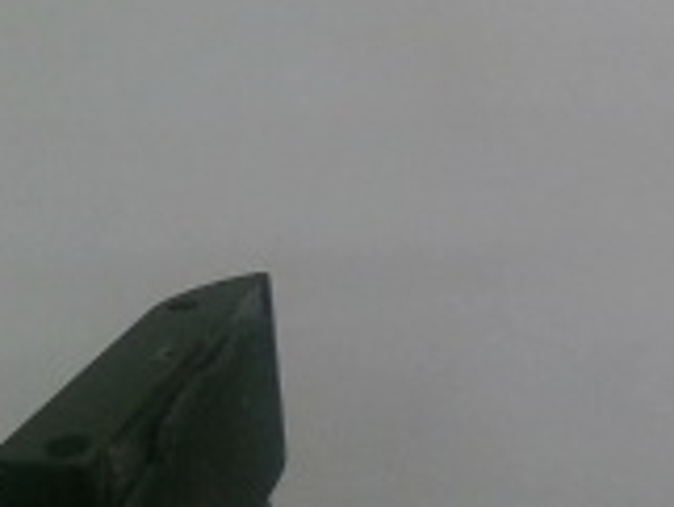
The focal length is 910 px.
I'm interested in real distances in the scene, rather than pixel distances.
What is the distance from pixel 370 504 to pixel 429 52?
0.126m

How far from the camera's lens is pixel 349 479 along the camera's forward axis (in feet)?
0.506

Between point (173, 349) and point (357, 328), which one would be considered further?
point (357, 328)

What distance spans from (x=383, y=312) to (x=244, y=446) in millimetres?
90

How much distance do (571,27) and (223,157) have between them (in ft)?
0.348

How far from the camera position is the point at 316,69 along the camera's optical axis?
0.227 meters

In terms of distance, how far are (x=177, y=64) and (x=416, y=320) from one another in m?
0.090

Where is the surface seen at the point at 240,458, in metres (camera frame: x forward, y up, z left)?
(0.090, -0.020, 0.009)

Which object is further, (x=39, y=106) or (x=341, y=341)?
(x=39, y=106)

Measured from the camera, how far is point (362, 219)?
0.638 feet

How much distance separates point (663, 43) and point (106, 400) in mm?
211

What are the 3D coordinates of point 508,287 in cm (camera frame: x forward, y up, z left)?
(18.4, -0.7, -3.5)

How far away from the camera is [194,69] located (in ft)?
0.737

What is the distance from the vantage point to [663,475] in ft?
0.508

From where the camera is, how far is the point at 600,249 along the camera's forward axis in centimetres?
19.2

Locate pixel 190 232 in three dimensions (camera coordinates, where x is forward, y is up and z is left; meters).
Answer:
(0.190, 0.004, 0.028)

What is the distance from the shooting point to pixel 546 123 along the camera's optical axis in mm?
218

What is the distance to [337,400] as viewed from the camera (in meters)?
0.165

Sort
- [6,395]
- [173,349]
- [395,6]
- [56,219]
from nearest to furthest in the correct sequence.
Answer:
[173,349]
[6,395]
[56,219]
[395,6]

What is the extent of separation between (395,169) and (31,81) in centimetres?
8.2

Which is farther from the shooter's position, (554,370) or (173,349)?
(554,370)

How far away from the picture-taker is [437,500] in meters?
0.152

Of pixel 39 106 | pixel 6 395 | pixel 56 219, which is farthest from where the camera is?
pixel 39 106
